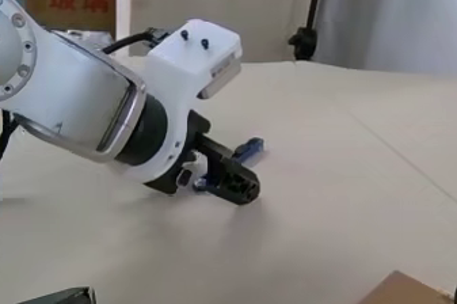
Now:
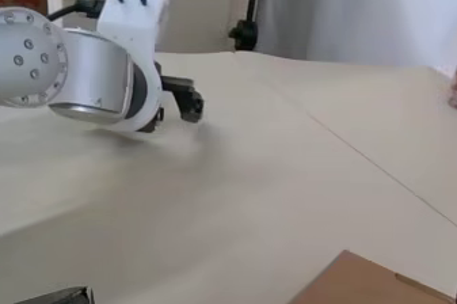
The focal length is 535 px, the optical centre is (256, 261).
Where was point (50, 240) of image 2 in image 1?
[121, 247]
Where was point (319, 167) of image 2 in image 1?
[374, 181]
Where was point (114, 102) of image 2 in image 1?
moved
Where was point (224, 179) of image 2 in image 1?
[282, 192]
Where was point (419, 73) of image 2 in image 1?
out of view
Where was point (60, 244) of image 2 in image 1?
[129, 251]
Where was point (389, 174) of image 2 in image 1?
[444, 190]
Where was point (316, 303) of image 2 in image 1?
out of view
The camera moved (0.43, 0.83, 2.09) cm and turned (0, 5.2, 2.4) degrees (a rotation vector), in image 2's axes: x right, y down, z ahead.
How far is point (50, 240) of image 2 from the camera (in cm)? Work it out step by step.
Same point in image 1: (121, 247)
Lens distortion: small
With the camera's turn undone = (121, 247) rotated by (0, -5.2, -2.4) degrees = (68, 253)
Parallax in x = 68 - 50 = 18 px
Pixels from centre = 68 - 256 = -188 px
Depth = (focal length * move right - pixels from centre * move ahead) / parallax = (535 * 0.43 - (-188) * 2.09) / 18 = (230.05 - (-392.92)) / 18 = 622.97 / 18 = 34.6 cm
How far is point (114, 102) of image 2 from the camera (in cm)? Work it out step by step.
Same point in image 1: it moved, so can't triangulate
Estimated depth: about 39.7 cm
